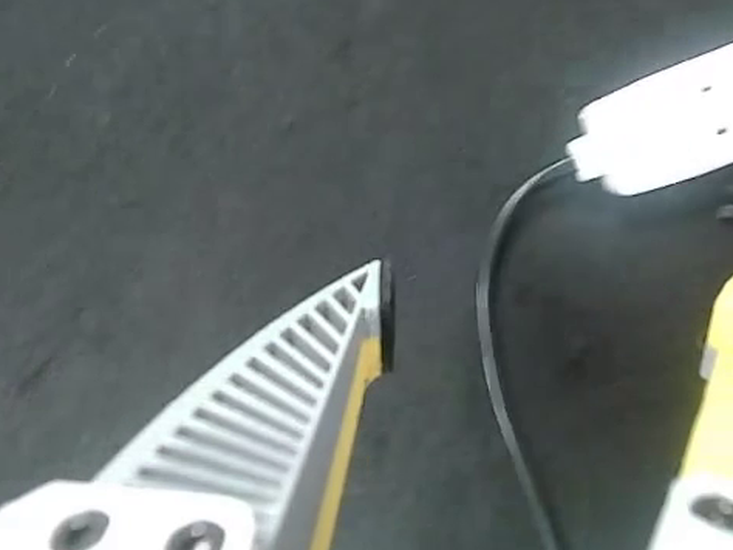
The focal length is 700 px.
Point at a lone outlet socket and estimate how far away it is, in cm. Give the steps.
Position in the image: (688, 115)
Edges: (661, 71), (701, 175)
Size in the image = √((701 − 661)² + (175 − 71)²) = 111 px
Actual size ≈ 2.9 cm
Distance from the camera = focal length × actual size ÷ size in the image = 700 × 2.9 ÷ 111 = 18.3 cm
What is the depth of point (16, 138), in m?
0.195
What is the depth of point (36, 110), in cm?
19.7
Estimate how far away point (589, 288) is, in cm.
19.3
